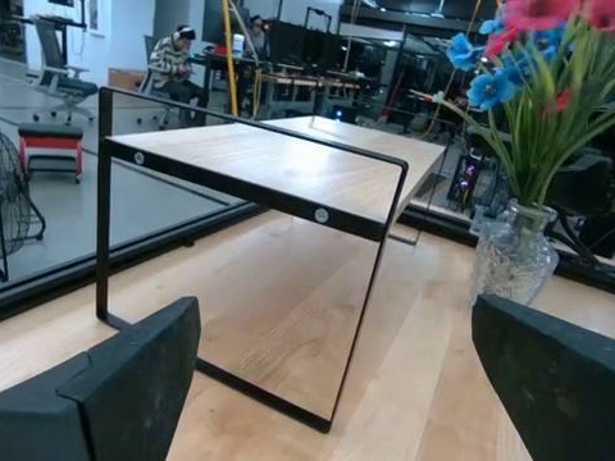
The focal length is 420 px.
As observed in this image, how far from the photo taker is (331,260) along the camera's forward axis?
513mm

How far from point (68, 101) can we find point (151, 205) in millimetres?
1980

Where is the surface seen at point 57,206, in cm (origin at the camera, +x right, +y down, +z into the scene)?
(-142.5, -13.5, 229.8)

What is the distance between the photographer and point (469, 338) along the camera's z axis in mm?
409

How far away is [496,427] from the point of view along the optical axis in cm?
30.6

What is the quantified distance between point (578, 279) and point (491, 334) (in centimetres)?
62.5

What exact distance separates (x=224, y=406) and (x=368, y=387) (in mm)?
111

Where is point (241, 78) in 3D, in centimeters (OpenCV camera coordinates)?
(-64.0, -146.4, 398.5)

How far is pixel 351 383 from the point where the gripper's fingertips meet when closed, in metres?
0.233

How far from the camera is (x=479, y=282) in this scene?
0.439 m

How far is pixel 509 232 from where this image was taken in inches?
16.34

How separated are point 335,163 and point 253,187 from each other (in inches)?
3.84

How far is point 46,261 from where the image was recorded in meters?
1.789

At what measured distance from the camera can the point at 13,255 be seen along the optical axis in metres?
1.771

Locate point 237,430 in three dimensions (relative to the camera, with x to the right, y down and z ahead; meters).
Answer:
(-0.044, 0.127, 0.259)

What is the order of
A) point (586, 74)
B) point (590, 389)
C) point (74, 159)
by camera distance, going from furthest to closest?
point (74, 159) > point (586, 74) > point (590, 389)

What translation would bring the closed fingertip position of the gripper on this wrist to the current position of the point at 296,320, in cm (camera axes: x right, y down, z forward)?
(-1.7, 6.3, 27.2)

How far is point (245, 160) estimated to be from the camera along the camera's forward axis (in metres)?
0.289

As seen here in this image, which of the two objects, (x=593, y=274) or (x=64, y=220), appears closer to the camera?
(x=593, y=274)

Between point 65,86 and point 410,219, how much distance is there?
3.956 meters

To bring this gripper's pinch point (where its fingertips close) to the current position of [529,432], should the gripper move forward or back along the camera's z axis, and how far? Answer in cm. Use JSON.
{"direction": "back", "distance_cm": 2.5}

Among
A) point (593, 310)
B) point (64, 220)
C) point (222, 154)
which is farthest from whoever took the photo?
point (64, 220)

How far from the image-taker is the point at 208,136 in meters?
0.337

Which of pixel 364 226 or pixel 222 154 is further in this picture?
pixel 222 154

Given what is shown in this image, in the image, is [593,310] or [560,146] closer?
[560,146]

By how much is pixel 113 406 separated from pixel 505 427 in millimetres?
323

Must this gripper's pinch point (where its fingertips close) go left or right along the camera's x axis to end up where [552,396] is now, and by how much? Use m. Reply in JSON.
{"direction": "right", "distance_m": 0.039}
